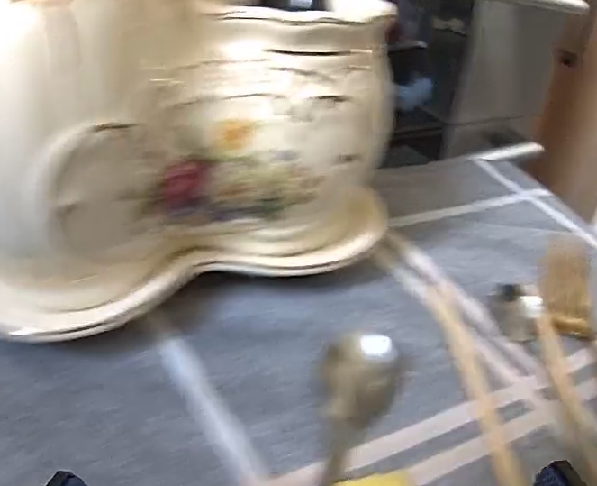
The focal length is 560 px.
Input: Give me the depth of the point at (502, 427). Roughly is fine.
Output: The camera is 0.19m from the point at (502, 427).
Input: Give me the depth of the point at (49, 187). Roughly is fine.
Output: The camera is 0.15m from the point at (49, 187).
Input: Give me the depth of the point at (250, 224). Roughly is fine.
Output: The camera is 0.21m from the point at (250, 224).
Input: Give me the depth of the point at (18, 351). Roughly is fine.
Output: The camera is 0.19m from the point at (18, 351).
